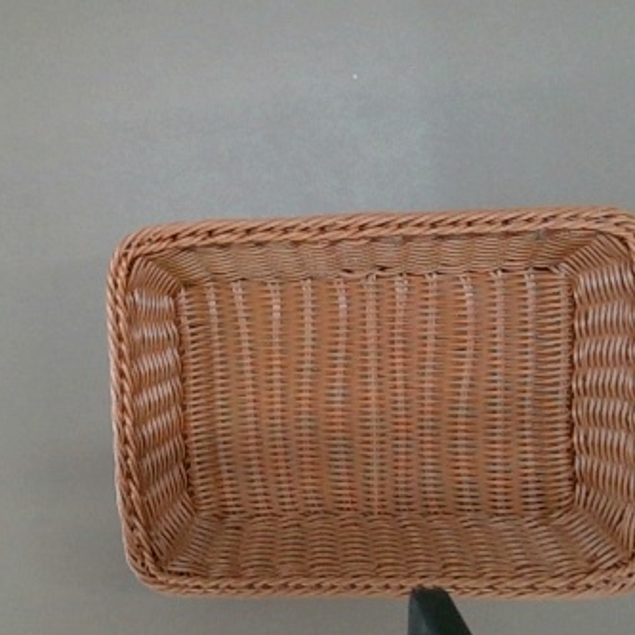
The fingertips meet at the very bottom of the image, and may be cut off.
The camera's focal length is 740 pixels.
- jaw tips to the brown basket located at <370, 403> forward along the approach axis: 13.9 inches
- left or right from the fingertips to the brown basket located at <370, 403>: right
